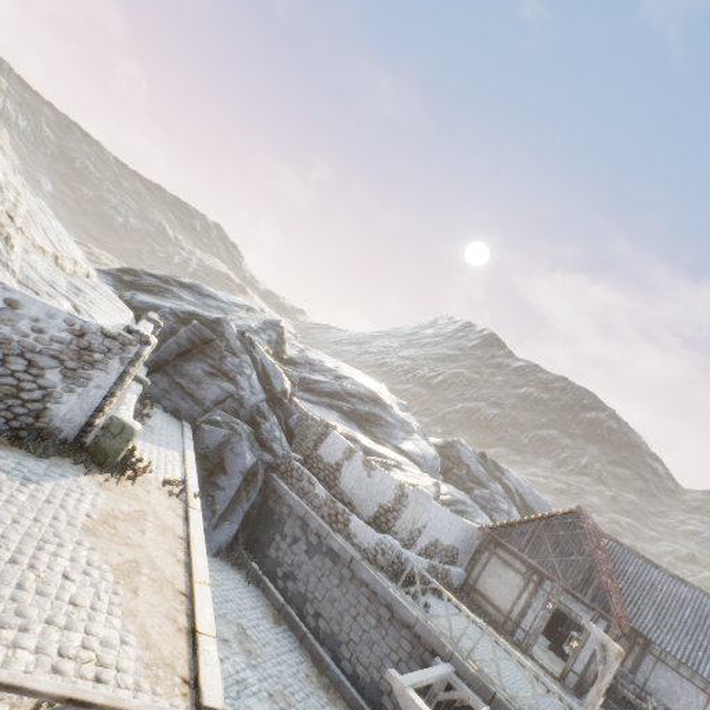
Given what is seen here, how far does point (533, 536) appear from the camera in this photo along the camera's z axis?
714 inches

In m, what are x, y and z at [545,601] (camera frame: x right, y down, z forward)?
(7.69, 9.93, 17.12)

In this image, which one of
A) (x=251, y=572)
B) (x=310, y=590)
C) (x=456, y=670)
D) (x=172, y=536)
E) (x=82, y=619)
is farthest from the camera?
(x=251, y=572)

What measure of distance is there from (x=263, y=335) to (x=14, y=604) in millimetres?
22591

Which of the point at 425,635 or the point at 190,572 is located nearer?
the point at 190,572

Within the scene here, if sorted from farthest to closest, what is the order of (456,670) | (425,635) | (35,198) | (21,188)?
(35,198), (21,188), (425,635), (456,670)

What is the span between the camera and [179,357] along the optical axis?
69.2 ft

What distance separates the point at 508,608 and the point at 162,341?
19.5 m

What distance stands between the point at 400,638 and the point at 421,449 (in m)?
19.3

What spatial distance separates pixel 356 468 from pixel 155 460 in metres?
8.40

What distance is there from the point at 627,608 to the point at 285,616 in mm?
15526

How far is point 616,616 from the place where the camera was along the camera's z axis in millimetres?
15025

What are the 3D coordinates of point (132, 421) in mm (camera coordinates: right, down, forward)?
(-5559, 1707, 11392)

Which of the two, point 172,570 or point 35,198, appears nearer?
point 172,570

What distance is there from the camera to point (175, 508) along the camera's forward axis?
11.1m

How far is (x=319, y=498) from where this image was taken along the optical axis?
18.2 meters

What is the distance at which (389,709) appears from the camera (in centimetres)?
1293

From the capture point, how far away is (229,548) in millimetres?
17938

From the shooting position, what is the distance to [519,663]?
15.2 metres

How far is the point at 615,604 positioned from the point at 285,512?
13.1 m

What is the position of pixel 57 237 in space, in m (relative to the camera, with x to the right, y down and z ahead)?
(-13.94, -5.46, 21.80)

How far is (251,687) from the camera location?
38.9 feet
